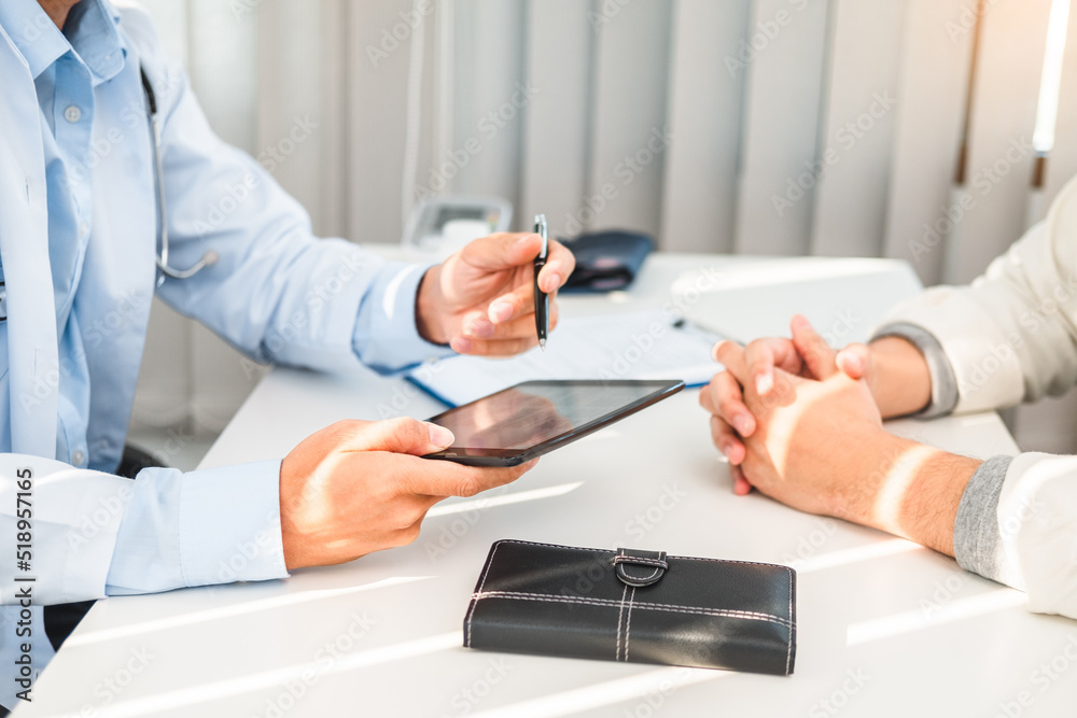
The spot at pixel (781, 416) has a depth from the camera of 117.0 cm.
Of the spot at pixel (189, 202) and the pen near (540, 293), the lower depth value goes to the pen near (540, 293).
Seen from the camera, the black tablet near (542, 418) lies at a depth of 110.2 cm.
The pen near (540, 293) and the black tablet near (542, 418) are 14.8 cm apart.
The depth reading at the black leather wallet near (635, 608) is 93.1 cm.
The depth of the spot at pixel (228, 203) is 142.9 cm.
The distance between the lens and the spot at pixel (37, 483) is 101.9 cm.
